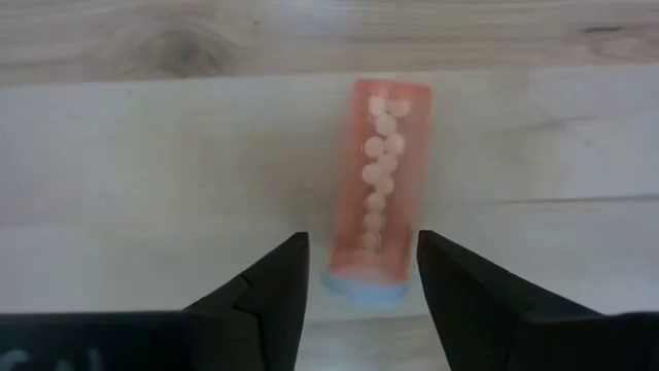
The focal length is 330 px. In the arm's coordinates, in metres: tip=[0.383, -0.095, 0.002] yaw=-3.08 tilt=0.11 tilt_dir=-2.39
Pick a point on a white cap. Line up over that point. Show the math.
White cap: at (362, 289)
Where the gripper would land: (361, 242)
Offset right in the image ≈ 0.001 m
Offset up in the image ≈ -0.018 m
Image right, in the arm's axes = (cos(yaw), sin(yaw)) = (cos(-3.08), sin(-3.08)) = (-0.998, -0.062)
Image up, in the arm's axes = (-sin(yaw), cos(yaw)) = (0.062, -0.998)
Move = offset right · image right + offset up · image up = 0.001 · (-0.998, -0.062) + (-0.018) · (0.062, -0.998) = (-0.002, 0.018) m
New position = tip + move = (0.383, -0.095) + (-0.002, 0.018) = (0.381, -0.077) m
Distance to move = √((-0.002)² + 0.018²) = 0.018 m
Lined up already (within 0.02 m)? 0.018 < 0.02, so yes
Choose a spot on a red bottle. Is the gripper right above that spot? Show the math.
Red bottle: at (375, 186)
Where the gripper would land: (361, 242)
Offset right in the image ≈ 0.004 m
Offset up in the image ≈ 0.020 m
Image right, in the arm's axes = (cos(yaw), sin(yaw)) = (cos(-3.08), sin(-3.08)) = (-0.998, -0.062)
Image up, in the arm's axes = (-sin(yaw), cos(yaw)) = (0.062, -0.998)
Move = offset right · image right + offset up · image up = 0.004 · (-0.998, -0.062) + 0.020 · (0.062, -0.998) = (-0.003, -0.020) m
New position = tip + move = (0.383, -0.095) + (-0.003, -0.020) = (0.380, -0.115) m
Distance to move = √((-0.003)² + (-0.020)²) = 0.02022 m
Lined up (within 0.02 m)? 0.02022 ≥ 0.02, so no
